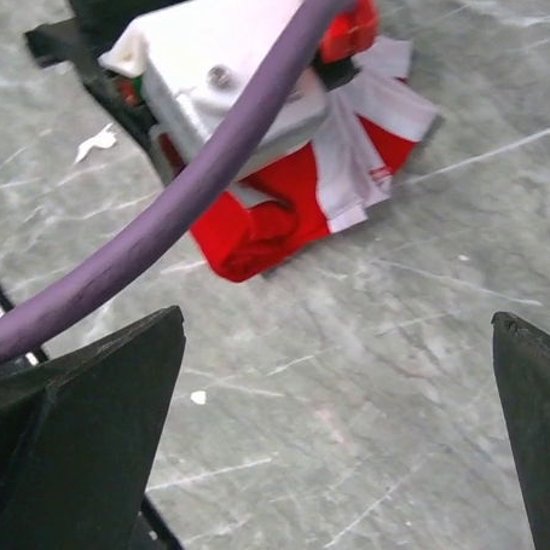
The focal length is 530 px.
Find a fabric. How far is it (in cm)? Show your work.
Position in the image: (304, 198)
Edge pixels: (225, 278), (409, 89)
Span in the image = √((409 − 225)² + (278 − 89)²) = 264 px
Physical span ≈ 14.1 cm
Depth = focal length × physical span / span in the image = 530 × 14.1 / 264 = 28.3 cm
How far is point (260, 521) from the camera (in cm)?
31.6
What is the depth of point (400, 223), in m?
0.293
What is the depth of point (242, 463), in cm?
31.8
